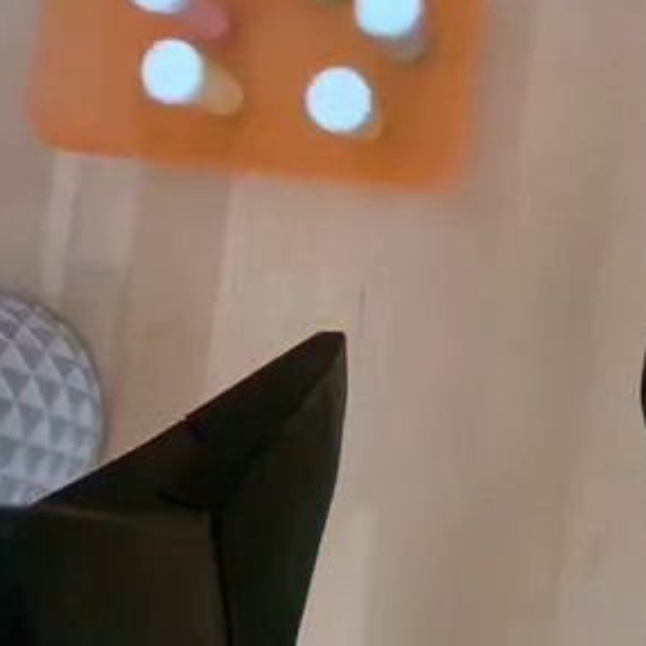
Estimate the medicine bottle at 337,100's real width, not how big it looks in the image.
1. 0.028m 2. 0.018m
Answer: 1
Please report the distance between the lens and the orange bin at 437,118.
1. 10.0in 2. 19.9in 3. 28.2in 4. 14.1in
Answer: 4
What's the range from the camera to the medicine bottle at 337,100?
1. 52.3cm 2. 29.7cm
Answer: 2
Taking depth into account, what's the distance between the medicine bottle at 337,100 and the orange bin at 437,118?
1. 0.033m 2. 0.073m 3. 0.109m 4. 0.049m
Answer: 2
